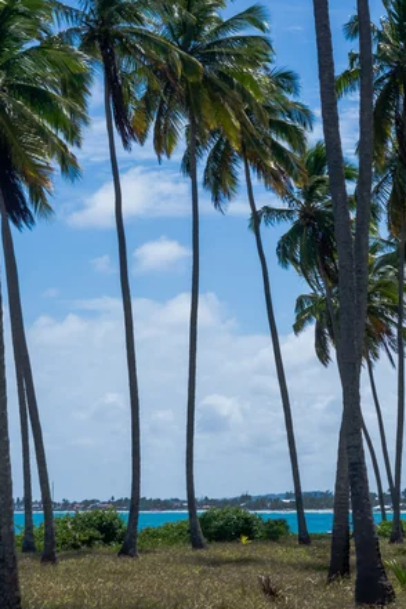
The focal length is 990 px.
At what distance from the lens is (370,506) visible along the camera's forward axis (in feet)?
47.6

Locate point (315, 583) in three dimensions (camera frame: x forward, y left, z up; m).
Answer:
(16.99, -1.94, -4.81)

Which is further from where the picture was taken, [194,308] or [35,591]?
[194,308]

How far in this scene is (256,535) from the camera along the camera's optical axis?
108 feet

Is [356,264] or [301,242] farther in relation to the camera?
[301,242]

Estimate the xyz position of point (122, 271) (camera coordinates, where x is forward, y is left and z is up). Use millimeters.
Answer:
(25658, 2100, 861)

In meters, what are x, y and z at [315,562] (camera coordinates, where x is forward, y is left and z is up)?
(22.16, -2.53, -5.81)

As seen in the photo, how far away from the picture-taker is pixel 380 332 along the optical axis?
40.0 meters

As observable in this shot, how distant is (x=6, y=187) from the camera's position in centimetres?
2105

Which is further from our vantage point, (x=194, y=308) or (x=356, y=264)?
(x=194, y=308)

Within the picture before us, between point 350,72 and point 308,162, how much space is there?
7.61 metres

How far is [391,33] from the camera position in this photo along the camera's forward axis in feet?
87.5

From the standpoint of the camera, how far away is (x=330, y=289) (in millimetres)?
35123

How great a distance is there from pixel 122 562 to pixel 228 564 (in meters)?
2.38

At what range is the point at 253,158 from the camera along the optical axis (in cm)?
3082

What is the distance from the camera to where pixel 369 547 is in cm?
1428

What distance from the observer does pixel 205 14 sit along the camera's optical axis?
28696 mm

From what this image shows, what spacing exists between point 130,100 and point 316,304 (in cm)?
1613

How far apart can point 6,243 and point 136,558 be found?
8.08 m

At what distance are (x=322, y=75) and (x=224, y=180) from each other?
1647 cm

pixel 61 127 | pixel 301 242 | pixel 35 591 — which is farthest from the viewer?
pixel 301 242

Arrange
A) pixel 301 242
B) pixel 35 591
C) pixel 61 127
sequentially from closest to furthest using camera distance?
1. pixel 35 591
2. pixel 61 127
3. pixel 301 242

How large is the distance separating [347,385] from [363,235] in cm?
260
